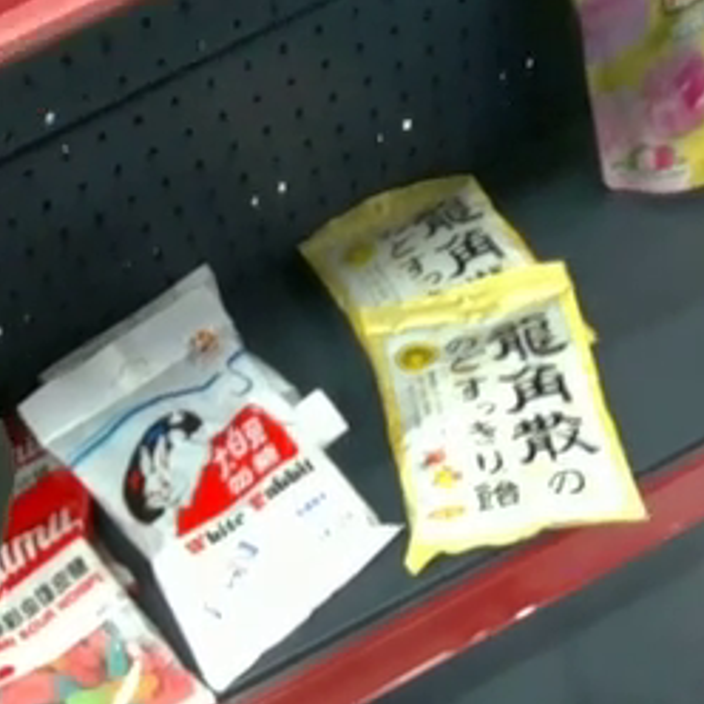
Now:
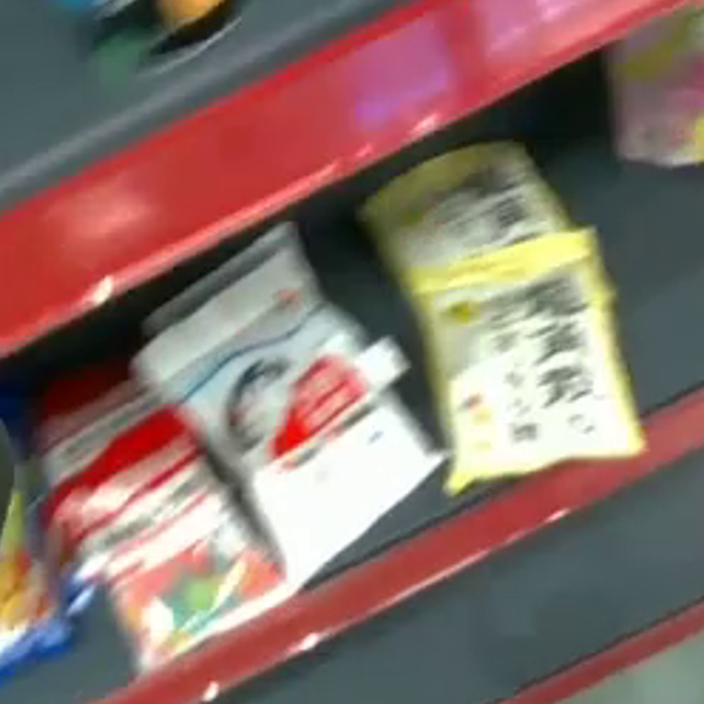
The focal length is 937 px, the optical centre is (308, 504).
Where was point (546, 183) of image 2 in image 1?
[508, 219]
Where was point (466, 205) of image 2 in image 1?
[419, 240]
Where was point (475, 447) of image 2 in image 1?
[438, 514]
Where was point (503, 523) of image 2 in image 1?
[479, 610]
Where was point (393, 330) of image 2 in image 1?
[331, 383]
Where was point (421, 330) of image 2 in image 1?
[368, 378]
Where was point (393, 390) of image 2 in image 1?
[333, 449]
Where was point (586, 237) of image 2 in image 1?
[561, 271]
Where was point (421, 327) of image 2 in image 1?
[368, 375]
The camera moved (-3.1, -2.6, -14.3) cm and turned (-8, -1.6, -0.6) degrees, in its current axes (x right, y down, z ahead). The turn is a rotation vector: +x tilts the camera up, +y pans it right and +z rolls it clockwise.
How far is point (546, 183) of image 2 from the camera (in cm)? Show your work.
Same point in image 1: (508, 219)
Lens distortion: small
Corrected for the turn = (508, 219) rotated by (8, 1.6, 0.6) degrees = (551, 69)
Parallax in y = 69 − 183 = -114 px
Pixels from centre = 69 − 504 = -435 px
Depth = (focal length × move down − pixels from centre × move ahead) / parallax = (937 × (-2.6) − (-435) × (-14.3)) / (-114) = (-2436.2 − 6220.5) / (-114) = -8656.7 / (-114) = 75.9 cm
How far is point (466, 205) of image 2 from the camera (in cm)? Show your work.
Same point in image 1: (419, 240)
Lens distortion: small
Corrected for the turn = (419, 240) rotated by (8, 1.6, 0.6) degrees = (456, 92)
Parallax in y = 92 − 205 = -113 px
Pixels from centre = 92 − 504 = -412 px
Depth = (focal length × move down − pixels from centre × move ahead) / parallax = (937 × (-2.6) − (-412) × (-14.3)) / (-113) = (-2436.2 − 5891.6) / (-113) = -8327.8 / (-113) = 73.7 cm
